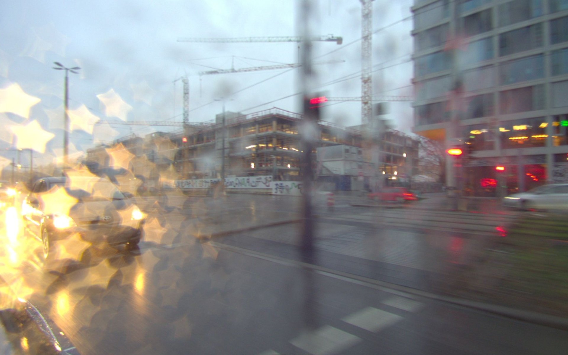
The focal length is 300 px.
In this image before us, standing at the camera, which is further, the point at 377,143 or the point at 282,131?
the point at 282,131

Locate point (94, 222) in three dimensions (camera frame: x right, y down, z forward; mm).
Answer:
(-4032, 981, 6445)

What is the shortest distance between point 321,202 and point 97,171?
2496 cm

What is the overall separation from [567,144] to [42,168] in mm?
74449

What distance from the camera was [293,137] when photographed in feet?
220

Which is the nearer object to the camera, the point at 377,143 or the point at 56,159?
the point at 377,143

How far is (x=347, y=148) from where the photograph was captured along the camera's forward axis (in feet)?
180

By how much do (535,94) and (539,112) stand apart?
186 centimetres

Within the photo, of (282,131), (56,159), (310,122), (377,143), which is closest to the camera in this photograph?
(377,143)

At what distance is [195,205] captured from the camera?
46505 millimetres

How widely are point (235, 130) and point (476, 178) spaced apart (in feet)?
216

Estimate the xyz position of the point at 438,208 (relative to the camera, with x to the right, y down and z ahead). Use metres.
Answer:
(8.06, 1.58, 14.95)

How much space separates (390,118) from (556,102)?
31.9m

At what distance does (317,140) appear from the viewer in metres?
73.4

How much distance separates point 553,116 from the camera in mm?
28850

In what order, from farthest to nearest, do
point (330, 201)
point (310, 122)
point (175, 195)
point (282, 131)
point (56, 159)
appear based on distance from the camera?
point (310, 122)
point (282, 131)
point (175, 195)
point (56, 159)
point (330, 201)

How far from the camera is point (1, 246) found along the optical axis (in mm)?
6989

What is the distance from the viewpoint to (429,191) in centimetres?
1525

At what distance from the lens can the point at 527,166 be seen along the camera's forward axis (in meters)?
30.3

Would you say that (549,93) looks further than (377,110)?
Yes

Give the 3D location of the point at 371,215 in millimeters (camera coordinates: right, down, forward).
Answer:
(3729, 1528, 11980)

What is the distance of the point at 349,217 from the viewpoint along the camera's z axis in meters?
11.3

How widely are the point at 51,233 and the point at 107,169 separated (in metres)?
27.4
